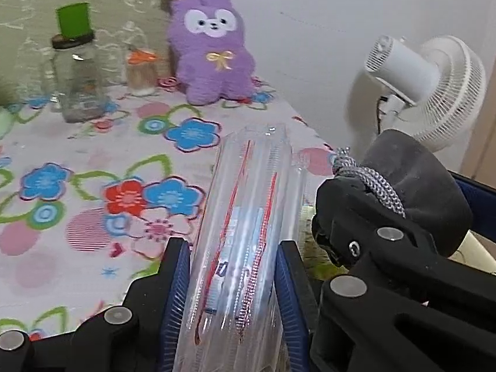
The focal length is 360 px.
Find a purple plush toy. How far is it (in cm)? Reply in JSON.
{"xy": [206, 28], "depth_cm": 57.8}
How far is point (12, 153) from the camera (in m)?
0.473
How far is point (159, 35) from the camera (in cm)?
65.7
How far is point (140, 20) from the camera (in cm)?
62.8
